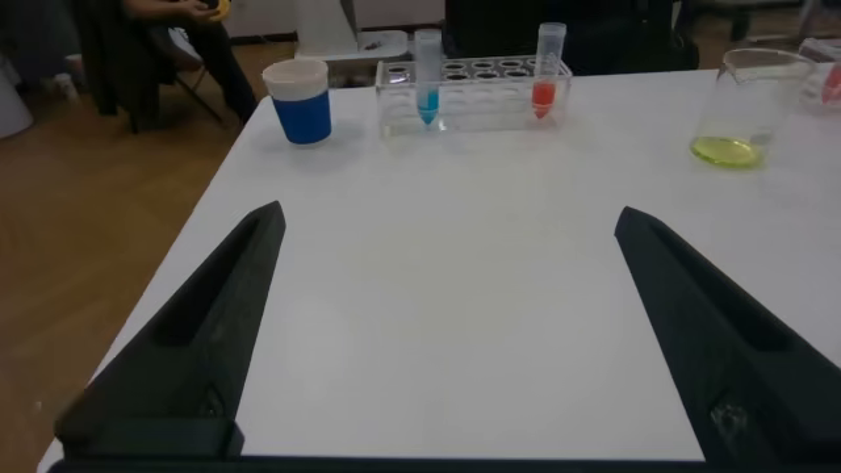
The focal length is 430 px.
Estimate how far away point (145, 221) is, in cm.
163.6
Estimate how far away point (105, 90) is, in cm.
202.5
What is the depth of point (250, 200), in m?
0.463
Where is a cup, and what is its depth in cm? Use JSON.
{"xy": [308, 122], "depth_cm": 51.6}
